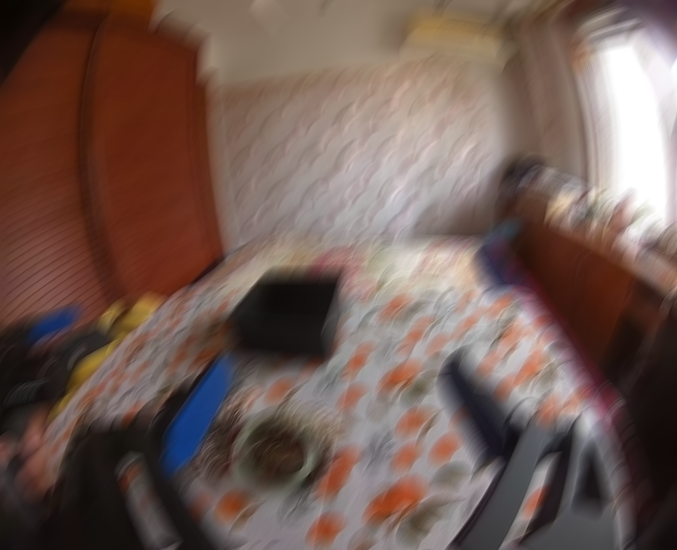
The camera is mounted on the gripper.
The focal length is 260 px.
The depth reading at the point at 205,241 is 4 ft.
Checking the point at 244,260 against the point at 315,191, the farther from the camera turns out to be the point at 315,191.
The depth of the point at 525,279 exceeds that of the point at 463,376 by 5 ft.
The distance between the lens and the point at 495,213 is 6 ft.
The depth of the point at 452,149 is 6 ft.
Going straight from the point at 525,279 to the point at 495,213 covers 2 ft.
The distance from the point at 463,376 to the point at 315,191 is 7 ft.
